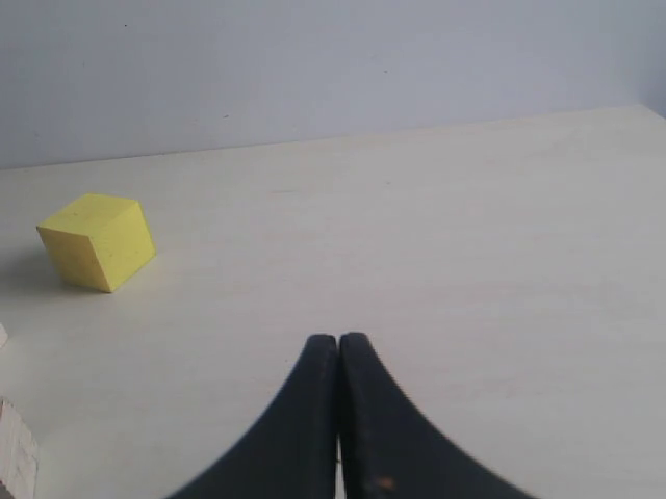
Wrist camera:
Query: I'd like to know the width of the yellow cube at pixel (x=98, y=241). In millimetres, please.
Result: 88
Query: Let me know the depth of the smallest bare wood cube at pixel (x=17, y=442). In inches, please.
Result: 11.6
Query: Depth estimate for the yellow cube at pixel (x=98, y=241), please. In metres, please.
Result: 0.423
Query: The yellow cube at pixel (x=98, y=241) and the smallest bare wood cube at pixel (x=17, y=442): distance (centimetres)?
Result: 17.1
